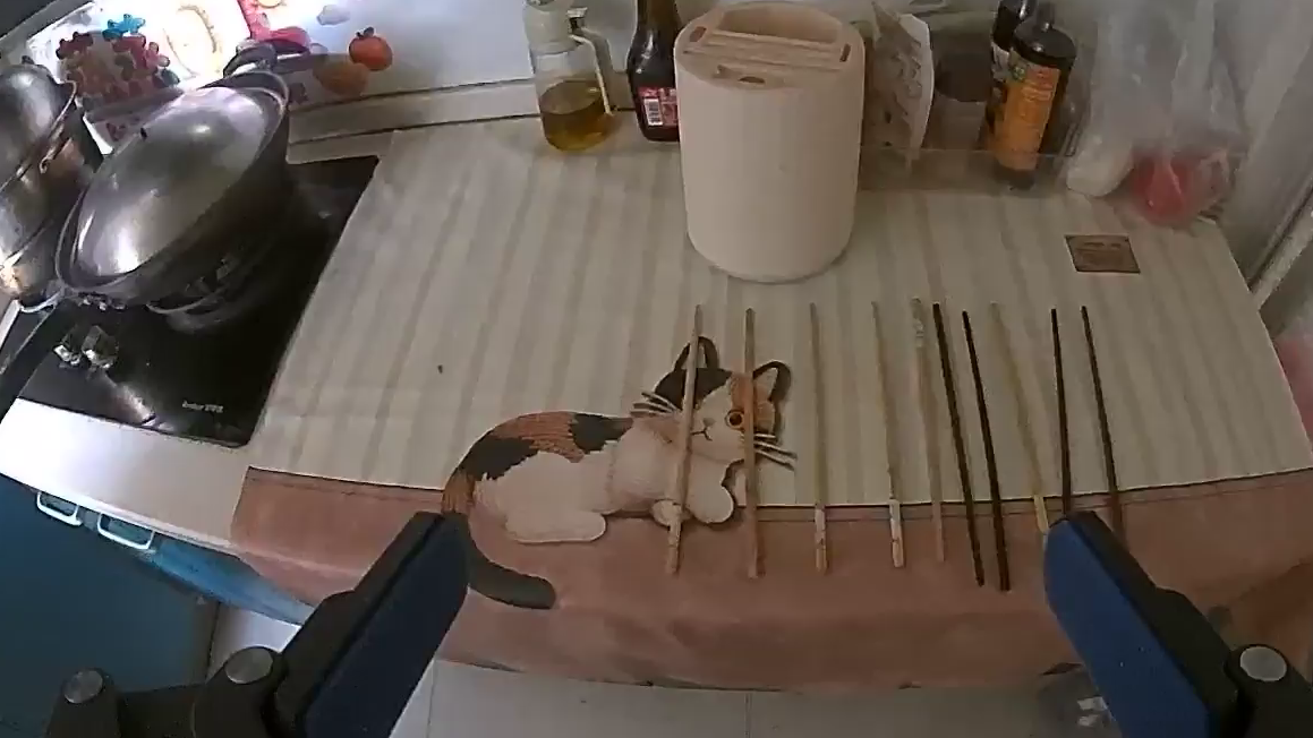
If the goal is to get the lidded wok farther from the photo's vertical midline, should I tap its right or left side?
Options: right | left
right
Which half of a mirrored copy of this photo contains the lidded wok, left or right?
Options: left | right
right
